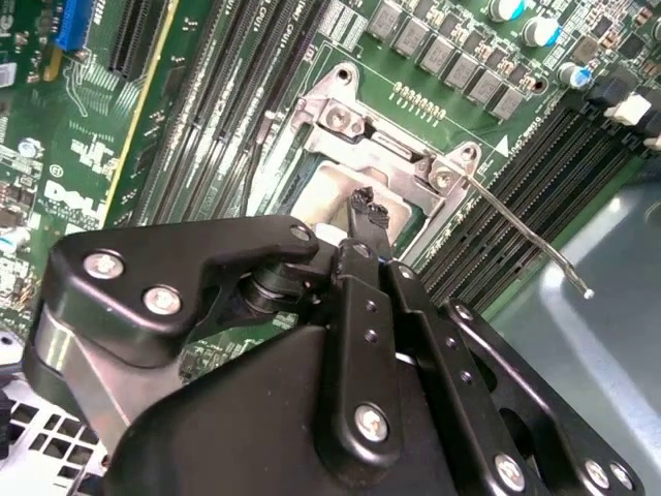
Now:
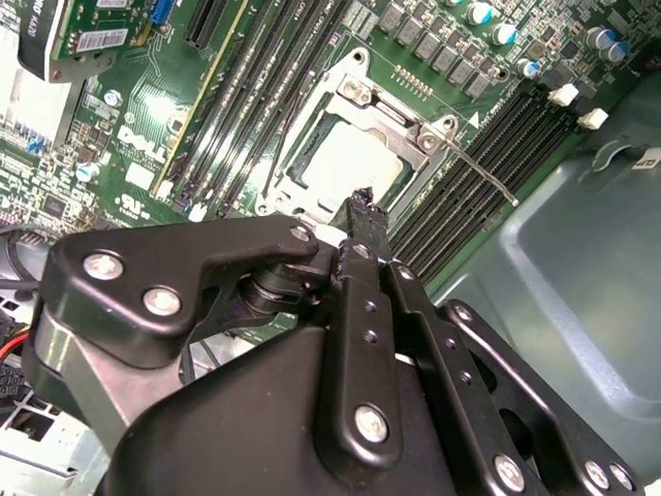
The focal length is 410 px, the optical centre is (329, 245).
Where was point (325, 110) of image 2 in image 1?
[305, 147]
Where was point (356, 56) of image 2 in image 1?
[341, 74]
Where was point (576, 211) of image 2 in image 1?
[648, 262]
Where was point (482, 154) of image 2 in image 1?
[514, 189]
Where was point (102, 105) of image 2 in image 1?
[19, 157]
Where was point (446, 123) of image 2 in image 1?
[465, 153]
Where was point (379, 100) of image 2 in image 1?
[375, 130]
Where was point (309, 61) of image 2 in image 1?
[278, 85]
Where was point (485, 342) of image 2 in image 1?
on the gripper
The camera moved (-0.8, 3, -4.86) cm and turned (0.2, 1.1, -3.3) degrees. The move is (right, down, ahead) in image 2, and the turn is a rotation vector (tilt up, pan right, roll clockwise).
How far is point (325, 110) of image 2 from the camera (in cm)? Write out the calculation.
Same point in image 1: (305, 147)
Lens distortion: small
With the camera's turn undone = (305, 147) rotated by (-0.2, -1.1, 3.3) degrees = (303, 147)
Disparity in y = 147 - 110 = 37 px
Pixels from centre = 147 - 245 = -98 px
Depth = (focal length · move down - pixels from centre · move ahead) / disparity = (410 · 3 - (-98) · (-4.86)) / 37 = (1230 - 476.28) / 37 = 753.72 / 37 = 20.4 cm
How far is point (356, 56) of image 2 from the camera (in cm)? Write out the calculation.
Same point in image 1: (341, 74)
Lens distortion: small
With the camera's turn undone = (341, 74) rotated by (-0.2, -1.1, 3.3) degrees = (343, 77)
Disparity in y = 77 - 56 = 21 px
Pixels from centre = 77 - 245 = -168 px
Depth = (focal length · move down - pixels from centre · move ahead) / disparity = (410 · 3 - (-168) · (-4.86)) / 21 = (1230 - 816.48) / 21 = 413.52 / 21 = 19.7 cm
